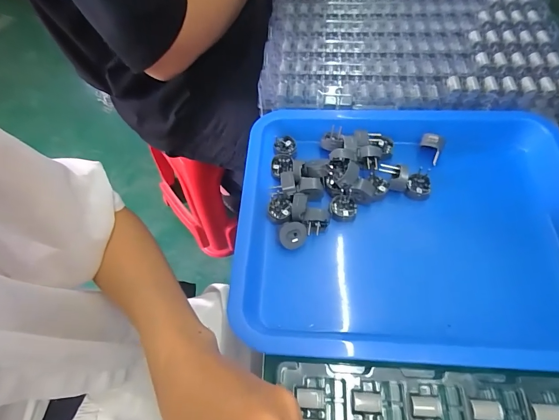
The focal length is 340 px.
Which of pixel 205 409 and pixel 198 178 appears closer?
pixel 205 409

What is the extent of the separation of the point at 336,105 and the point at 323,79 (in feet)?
0.14

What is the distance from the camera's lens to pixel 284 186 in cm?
35.5

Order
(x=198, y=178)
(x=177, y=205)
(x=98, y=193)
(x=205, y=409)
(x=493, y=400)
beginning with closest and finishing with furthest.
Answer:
(x=205, y=409), (x=493, y=400), (x=98, y=193), (x=198, y=178), (x=177, y=205)

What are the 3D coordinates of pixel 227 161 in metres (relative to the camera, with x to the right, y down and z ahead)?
(-0.105, -0.097, 0.688)

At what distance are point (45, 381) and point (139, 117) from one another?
505mm

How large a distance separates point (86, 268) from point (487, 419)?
0.33m

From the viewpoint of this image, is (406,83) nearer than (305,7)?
Yes

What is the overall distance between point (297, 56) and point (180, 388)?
1.306 ft

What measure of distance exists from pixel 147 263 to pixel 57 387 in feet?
0.33

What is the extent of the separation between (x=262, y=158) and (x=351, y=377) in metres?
0.23

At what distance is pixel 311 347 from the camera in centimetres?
26.9

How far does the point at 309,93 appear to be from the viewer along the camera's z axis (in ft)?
1.32

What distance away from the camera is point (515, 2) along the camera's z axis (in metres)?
0.46

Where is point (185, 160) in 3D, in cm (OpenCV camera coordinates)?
(-25.3, -13.2, 91.8)

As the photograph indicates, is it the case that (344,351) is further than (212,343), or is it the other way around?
(344,351)

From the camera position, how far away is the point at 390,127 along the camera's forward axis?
389 millimetres

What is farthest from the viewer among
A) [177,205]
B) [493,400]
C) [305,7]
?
[177,205]

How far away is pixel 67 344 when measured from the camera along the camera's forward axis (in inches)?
9.37

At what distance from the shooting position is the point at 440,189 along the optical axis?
38.1 cm

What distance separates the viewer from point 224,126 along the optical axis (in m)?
0.64

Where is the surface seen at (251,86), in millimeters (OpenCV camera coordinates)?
(-64, -276, 766)

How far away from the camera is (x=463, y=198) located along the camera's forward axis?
37.9 centimetres
